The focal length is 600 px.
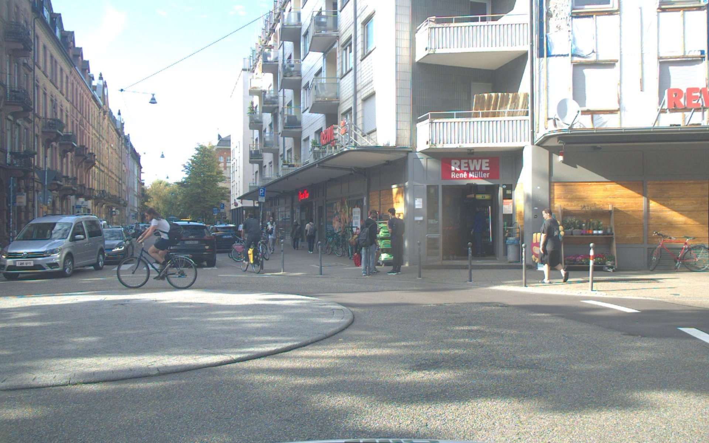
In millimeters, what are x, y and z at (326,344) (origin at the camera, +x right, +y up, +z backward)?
(-407, -1440, -7119)

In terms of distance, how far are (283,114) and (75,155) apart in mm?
28249

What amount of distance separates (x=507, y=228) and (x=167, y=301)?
38.2 feet

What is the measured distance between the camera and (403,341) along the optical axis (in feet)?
24.0

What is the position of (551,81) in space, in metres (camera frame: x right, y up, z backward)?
(5.64, 3.83, -17.59)

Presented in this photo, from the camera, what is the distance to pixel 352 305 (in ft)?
34.5

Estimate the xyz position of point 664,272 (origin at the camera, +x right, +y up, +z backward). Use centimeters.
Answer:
(823, -140, -1610)

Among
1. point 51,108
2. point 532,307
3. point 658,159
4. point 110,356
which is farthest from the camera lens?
point 51,108

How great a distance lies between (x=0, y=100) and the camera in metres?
32.2

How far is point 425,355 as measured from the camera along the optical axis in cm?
660

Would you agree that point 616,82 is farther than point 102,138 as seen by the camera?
No

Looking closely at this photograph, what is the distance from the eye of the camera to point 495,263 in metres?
17.6

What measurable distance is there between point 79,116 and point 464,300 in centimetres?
5697

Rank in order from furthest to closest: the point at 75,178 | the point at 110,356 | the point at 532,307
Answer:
1. the point at 75,178
2. the point at 532,307
3. the point at 110,356

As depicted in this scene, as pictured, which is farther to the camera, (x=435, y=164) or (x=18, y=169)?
(x=18, y=169)

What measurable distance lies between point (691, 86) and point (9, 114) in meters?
33.5

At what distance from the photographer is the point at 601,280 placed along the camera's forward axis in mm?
14357

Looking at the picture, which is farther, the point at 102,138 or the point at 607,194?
the point at 102,138

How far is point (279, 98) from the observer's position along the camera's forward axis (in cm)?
4084

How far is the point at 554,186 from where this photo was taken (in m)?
17.5

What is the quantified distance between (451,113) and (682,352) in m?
12.4

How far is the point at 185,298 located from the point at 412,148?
10148 millimetres

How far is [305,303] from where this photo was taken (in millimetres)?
10250
